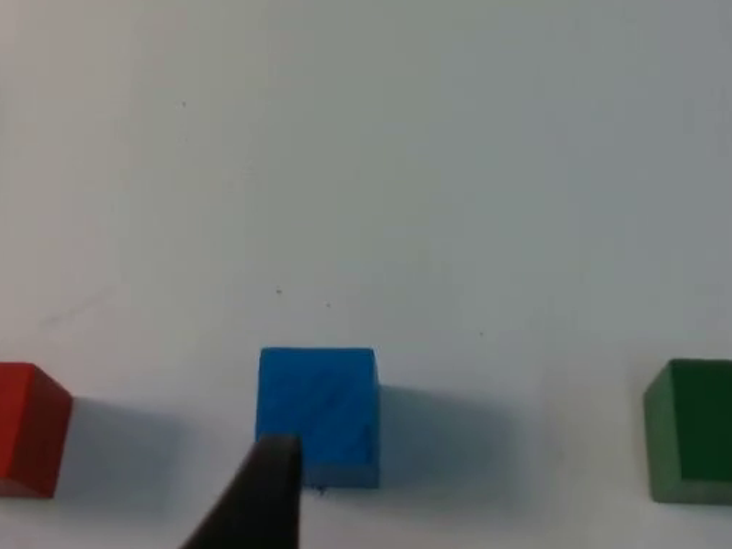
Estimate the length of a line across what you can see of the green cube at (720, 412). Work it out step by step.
Real span ~ 6.2 cm
Endpoints: (720, 360), (720, 505)
Span in the image = 505 - 360 = 145 px
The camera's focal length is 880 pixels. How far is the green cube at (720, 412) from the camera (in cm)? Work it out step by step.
Depth = focal length * real span / span in the image = 880 * 6.2 / 145 = 37.6 cm
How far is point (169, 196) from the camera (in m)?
0.48
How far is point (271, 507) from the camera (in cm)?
9.4
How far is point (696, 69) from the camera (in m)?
0.48
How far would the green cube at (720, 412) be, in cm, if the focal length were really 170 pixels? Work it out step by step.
Depth = focal length * real span / span in the image = 170 * 6.2 / 145 = 7.3 cm
